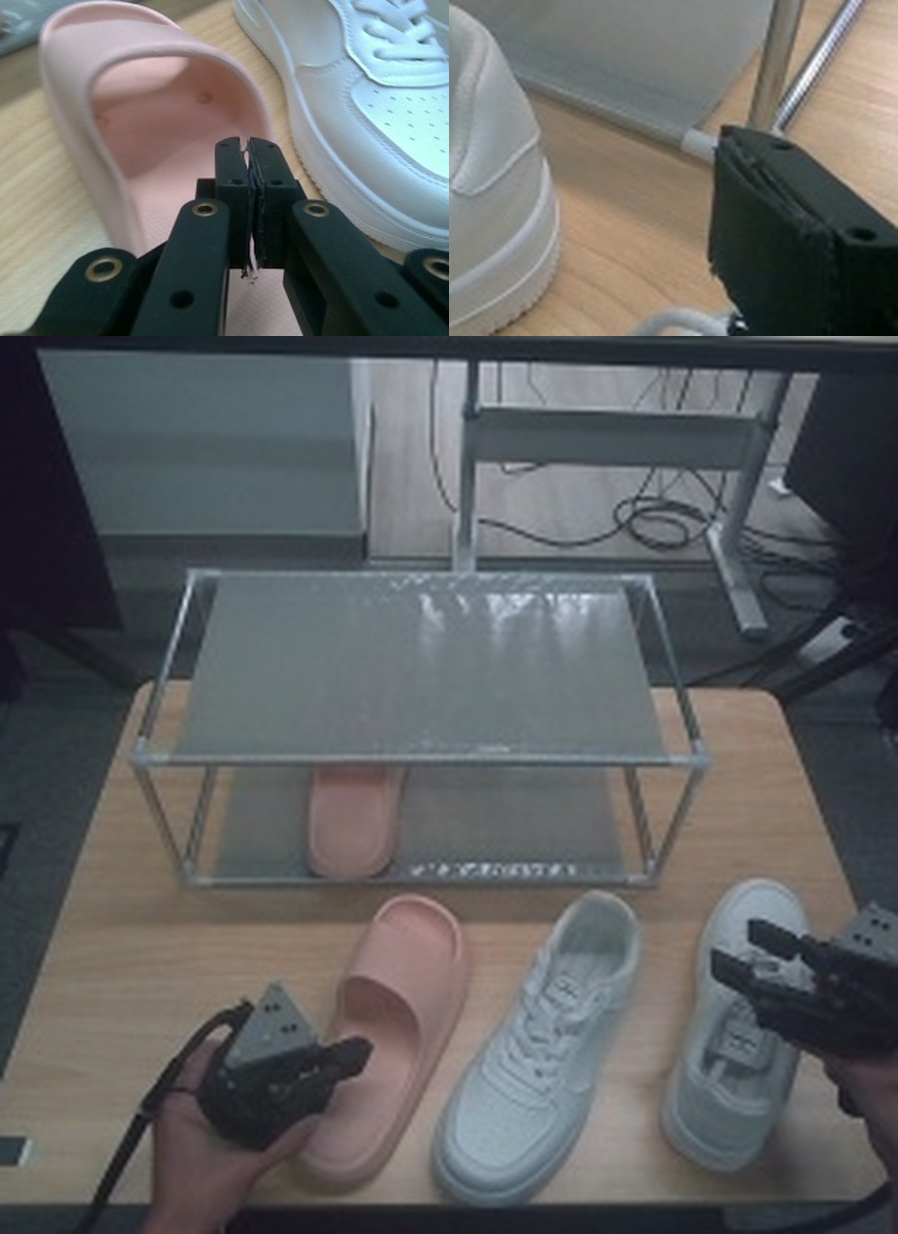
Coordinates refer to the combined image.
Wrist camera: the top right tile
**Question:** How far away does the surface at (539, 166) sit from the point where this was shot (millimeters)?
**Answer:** 219 mm

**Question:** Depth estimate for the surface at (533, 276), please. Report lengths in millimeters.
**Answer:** 227 mm

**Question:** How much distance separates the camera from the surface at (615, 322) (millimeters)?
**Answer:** 238 mm

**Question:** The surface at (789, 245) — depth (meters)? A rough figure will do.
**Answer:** 0.09 m

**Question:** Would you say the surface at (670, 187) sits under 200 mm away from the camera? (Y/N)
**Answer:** N

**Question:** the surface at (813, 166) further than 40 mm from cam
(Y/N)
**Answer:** Y

